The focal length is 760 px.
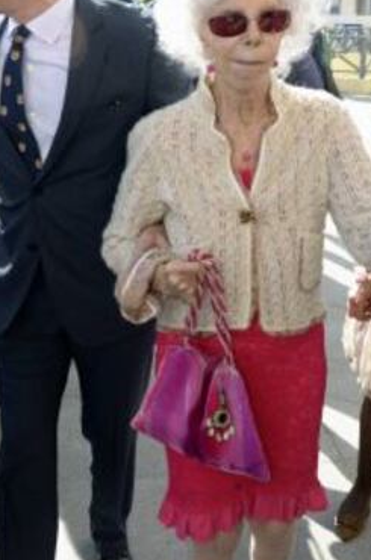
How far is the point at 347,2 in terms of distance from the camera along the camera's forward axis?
1139 inches

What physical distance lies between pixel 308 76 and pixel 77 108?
1828 millimetres

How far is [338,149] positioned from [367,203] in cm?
14

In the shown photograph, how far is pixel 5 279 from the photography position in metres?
2.04

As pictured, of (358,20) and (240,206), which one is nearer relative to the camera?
(240,206)

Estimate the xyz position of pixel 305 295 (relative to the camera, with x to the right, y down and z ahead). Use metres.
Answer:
(0.29, 0.04, 1.80)

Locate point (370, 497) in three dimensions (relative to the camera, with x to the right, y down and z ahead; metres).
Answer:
(0.68, 0.79, 2.77)

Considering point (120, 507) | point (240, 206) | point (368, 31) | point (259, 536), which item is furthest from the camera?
point (368, 31)

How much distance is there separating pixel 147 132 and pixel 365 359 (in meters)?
1.17

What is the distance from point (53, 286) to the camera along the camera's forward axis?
200cm

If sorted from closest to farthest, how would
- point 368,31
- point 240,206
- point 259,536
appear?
1. point 240,206
2. point 259,536
3. point 368,31

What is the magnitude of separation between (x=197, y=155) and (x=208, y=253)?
0.74 ft

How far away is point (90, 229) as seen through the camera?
6.51 ft

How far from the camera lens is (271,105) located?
1741mm

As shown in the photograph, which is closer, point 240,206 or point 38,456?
point 240,206

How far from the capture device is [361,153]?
1.72 m

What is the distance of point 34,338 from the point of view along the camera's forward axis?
207 cm

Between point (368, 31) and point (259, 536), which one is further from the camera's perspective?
point (368, 31)

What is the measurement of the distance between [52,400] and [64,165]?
680 mm

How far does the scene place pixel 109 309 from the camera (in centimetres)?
208

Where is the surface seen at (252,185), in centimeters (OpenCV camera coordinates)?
(15, -21, 170)

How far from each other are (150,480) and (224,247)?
1682 mm

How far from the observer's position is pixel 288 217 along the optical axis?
1.72m
